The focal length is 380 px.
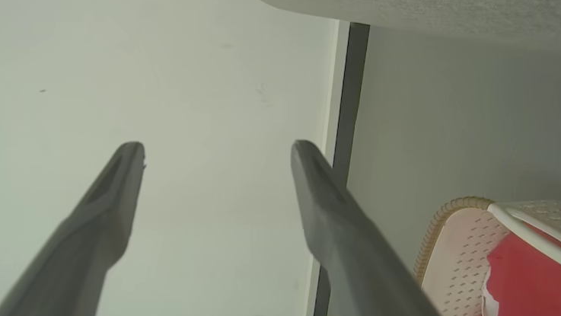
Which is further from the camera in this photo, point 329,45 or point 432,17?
point 329,45

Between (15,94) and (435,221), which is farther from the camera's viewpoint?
(15,94)

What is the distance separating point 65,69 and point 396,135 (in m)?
0.584

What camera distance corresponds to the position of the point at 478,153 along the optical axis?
0.546 m

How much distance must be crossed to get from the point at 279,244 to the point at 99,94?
51.1 centimetres

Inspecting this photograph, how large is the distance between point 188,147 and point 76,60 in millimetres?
245

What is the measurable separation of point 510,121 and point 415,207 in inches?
9.08

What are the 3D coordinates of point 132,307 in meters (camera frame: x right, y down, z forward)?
(-0.334, 0.339, 0.822)

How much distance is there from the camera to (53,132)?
23.38 inches

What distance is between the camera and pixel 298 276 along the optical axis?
934 millimetres

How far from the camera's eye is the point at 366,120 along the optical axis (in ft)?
2.561

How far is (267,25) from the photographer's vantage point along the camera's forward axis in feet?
2.072

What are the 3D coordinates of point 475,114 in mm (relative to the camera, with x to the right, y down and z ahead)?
(267, -61, 541)

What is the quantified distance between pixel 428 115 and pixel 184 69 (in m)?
0.408

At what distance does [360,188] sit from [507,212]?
47.3 cm

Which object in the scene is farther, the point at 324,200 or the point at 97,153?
the point at 97,153

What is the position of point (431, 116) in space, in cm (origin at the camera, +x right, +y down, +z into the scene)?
(23.8, -6.8, 61.9)

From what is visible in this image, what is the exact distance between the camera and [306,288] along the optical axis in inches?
37.86

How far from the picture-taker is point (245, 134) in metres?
0.714

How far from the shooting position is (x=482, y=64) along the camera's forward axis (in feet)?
1.700

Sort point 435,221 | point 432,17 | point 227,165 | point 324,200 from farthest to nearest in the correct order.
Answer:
1. point 227,165
2. point 435,221
3. point 432,17
4. point 324,200

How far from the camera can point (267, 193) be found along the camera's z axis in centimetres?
79.3

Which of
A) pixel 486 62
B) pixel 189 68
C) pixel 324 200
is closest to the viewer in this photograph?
pixel 324 200
